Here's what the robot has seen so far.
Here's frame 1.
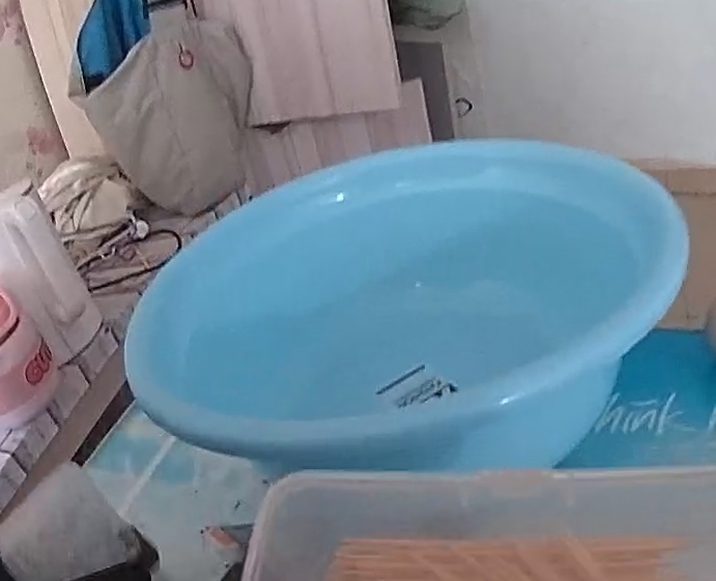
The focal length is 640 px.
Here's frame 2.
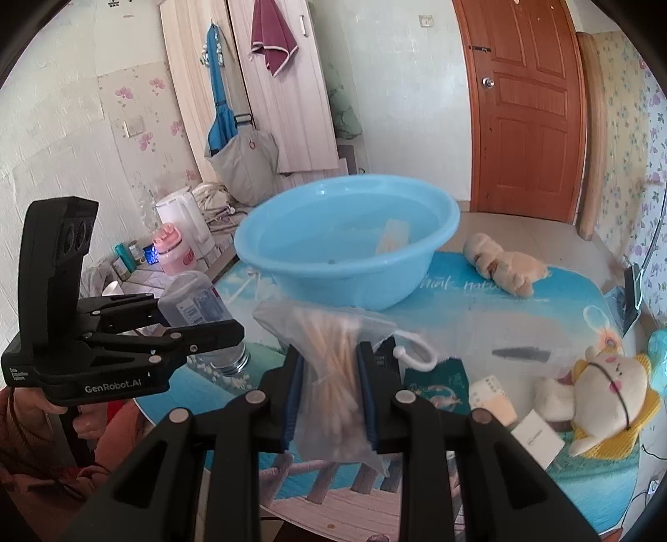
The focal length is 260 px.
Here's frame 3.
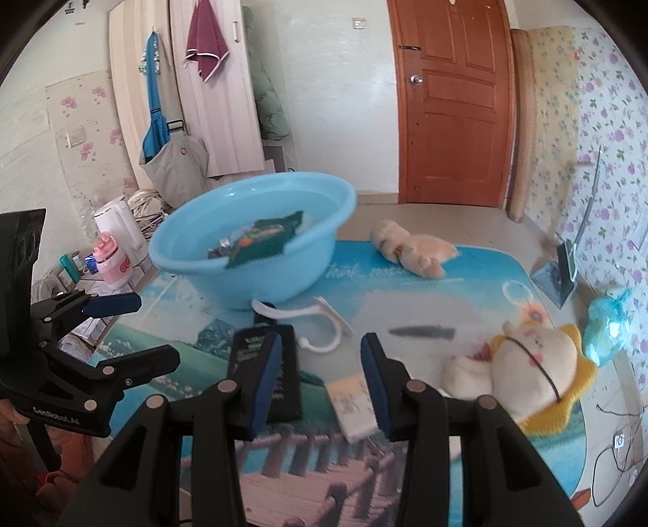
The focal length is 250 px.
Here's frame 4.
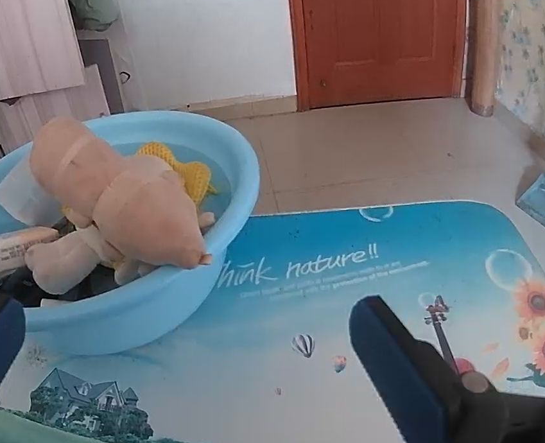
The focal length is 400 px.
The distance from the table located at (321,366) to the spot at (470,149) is 147cm.
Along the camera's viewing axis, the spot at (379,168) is 137cm out.
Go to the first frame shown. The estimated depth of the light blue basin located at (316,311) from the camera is 38cm.
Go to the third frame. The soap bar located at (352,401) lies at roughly 16cm from the camera.
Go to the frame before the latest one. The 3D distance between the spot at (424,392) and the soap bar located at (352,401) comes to 10cm.
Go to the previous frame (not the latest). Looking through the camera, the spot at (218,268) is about 18cm away.
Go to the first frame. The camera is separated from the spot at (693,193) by 153cm.
